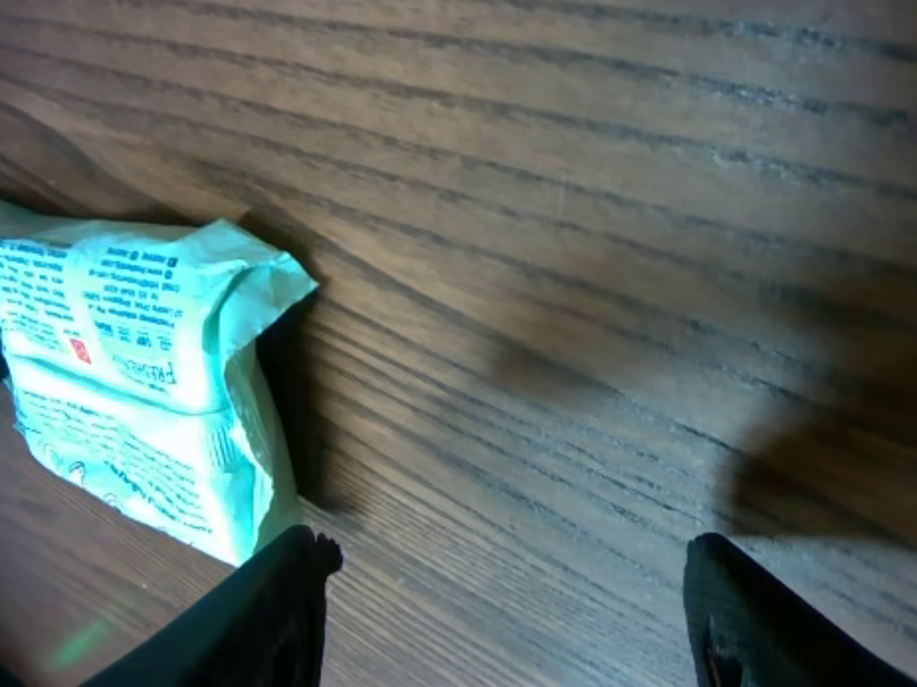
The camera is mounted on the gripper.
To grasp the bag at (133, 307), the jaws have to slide left.
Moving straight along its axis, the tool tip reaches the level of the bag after three centimetres.
